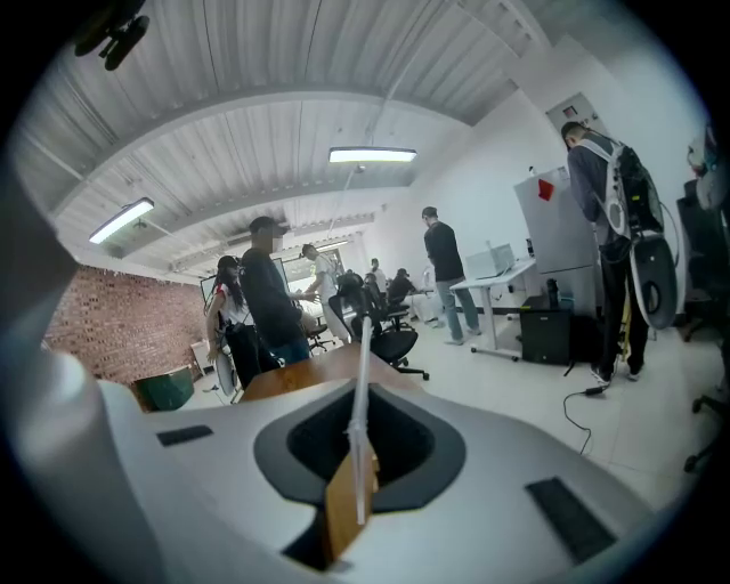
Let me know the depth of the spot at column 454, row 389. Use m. I'd say 1.289 m.
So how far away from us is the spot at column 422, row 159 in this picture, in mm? 2832 mm or so.
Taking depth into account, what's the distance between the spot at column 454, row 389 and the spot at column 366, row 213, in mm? roughly 4971 mm
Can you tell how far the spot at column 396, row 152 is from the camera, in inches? About 75.7 in from the camera.
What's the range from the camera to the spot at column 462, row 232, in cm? 264.5 cm.
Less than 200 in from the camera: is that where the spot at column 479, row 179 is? yes
